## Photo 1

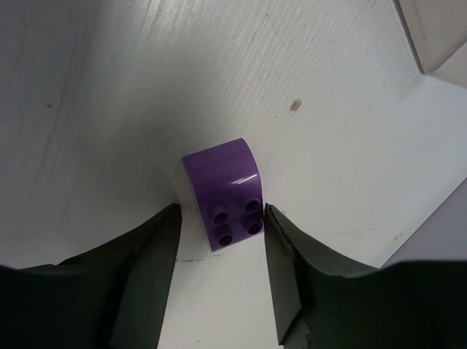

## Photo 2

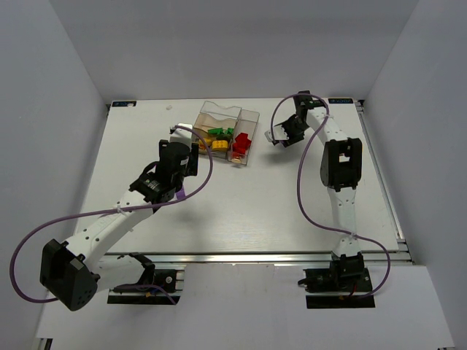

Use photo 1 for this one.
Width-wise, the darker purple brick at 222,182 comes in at 3 centimetres.
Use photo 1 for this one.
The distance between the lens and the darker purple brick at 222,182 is 13 centimetres.
